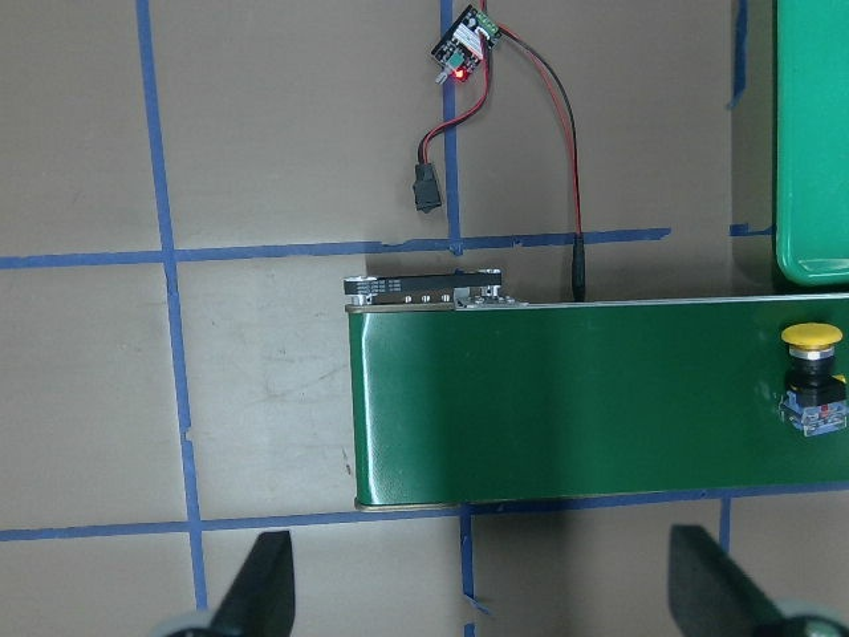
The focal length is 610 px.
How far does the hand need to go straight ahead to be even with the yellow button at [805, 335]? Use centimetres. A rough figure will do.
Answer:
31 cm forward.
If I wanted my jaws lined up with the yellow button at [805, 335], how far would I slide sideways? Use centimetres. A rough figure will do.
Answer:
27 cm right, roughly.
